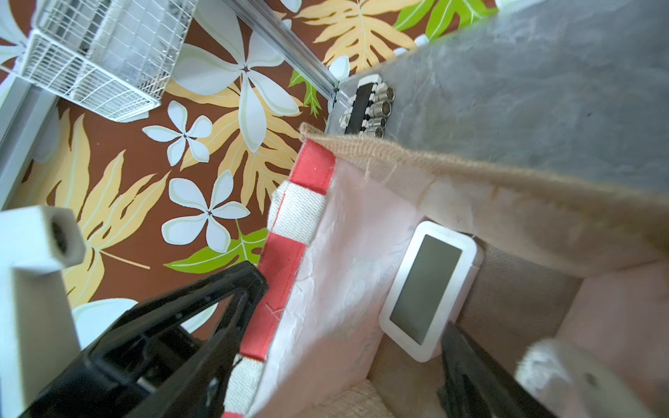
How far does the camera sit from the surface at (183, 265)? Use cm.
Around 39.8 cm.
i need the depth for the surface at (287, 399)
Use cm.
Around 21.2 cm.
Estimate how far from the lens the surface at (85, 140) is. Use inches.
Around 12.1 in.
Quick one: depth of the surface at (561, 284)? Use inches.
Around 9.1 in.
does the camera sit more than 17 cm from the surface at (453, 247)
Yes.
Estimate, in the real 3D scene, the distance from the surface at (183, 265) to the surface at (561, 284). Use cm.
Around 50.8 cm.
